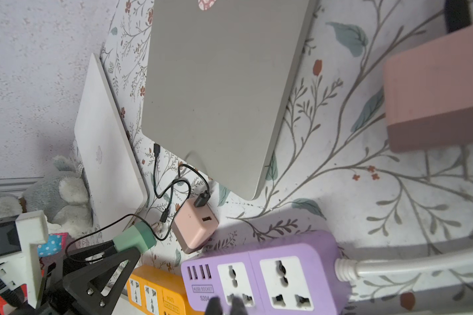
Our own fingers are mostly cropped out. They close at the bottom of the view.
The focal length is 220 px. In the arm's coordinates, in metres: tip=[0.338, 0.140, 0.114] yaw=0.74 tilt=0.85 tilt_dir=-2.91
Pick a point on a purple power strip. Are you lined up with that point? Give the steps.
Purple power strip: at (280, 275)
Where the gripper would land, going straight down: (303, 261)
Offset right in the picture: about -0.018 m
Offset up in the picture: about -0.016 m
Picture right, in the arm's axes = (cos(yaw), sin(yaw)) = (cos(0.74), sin(0.74)) = (0.738, 0.674)
Picture up, in the arm's axes = (-sin(yaw), cos(yaw)) = (-0.674, 0.738)
Move = offset right * picture right + offset up * picture up = -0.018 * (0.738, 0.674) + (-0.016) * (-0.674, 0.738) = (-0.002, -0.024) m
New position = tip + move = (0.338, 0.140) + (-0.002, -0.024) = (0.336, 0.116) m
Length of the move = sqrt((-0.002)^2 + (-0.024)^2) = 0.024 m
Lined up (within 0.02 m)? 0.024 >= 0.02, so no
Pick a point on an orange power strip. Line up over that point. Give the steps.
Orange power strip: at (156, 290)
Where the gripper would land, going straight down: (303, 261)
Offset right in the picture: about -0.195 m
Offset up in the picture: about -0.094 m
Picture right, in the arm's axes = (cos(yaw), sin(yaw)) = (cos(0.74), sin(0.74)) = (0.738, 0.674)
Picture up, in the arm's axes = (-sin(yaw), cos(yaw)) = (-0.674, 0.738)
Move = offset right * picture right + offset up * picture up = -0.195 * (0.738, 0.674) + (-0.094) * (-0.674, 0.738) = (-0.081, -0.201) m
New position = tip + move = (0.338, 0.140) + (-0.081, -0.201) = (0.257, -0.061) m
Length of the move = sqrt((-0.081)^2 + (-0.201)^2) = 0.217 m
Lined up before the move (within 0.02 m)? 0.217 >= 0.02, so no
